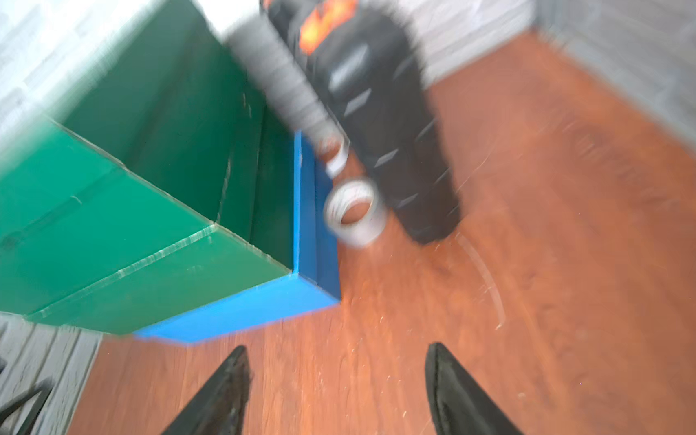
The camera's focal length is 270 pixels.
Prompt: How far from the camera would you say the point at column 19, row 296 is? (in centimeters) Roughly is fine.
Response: 27 centimeters

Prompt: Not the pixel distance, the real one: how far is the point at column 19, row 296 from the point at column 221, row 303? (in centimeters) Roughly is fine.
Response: 19 centimeters

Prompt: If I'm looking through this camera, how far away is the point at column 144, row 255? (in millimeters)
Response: 249 millimeters

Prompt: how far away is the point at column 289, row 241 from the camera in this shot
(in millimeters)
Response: 343 millimeters

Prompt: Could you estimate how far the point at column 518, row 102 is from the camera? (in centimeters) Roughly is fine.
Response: 44 centimeters

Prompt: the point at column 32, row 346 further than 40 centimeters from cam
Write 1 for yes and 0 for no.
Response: 1

